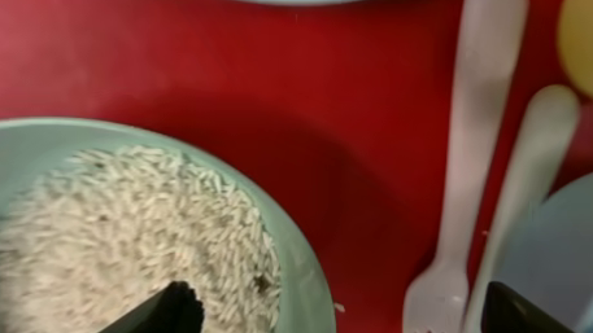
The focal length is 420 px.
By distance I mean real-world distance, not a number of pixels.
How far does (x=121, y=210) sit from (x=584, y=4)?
15.9cm

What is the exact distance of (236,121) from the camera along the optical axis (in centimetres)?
13.7

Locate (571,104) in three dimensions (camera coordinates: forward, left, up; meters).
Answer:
(0.141, -0.099, 0.022)

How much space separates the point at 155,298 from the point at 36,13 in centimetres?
9.1

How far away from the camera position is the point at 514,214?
151mm

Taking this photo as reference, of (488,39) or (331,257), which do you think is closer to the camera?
(488,39)

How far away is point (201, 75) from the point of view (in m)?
0.132

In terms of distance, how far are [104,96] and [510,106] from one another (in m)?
0.134

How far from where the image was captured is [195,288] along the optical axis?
14.2cm

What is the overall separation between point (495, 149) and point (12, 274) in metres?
0.163

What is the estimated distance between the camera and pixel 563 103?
14.0 cm

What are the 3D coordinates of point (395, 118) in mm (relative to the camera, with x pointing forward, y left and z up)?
(142, -34, 17)

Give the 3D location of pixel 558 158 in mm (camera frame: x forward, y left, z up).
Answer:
(147, -98, 3)

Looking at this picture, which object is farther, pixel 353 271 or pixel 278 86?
pixel 353 271

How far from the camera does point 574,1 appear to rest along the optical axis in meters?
0.128

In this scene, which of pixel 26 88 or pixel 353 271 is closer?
pixel 26 88

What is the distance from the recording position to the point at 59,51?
0.127 meters

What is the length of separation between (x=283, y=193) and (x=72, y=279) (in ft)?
0.233

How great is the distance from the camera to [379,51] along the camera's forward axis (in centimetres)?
13.5

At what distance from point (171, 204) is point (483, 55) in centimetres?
11.2

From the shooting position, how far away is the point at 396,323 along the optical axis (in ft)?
0.544
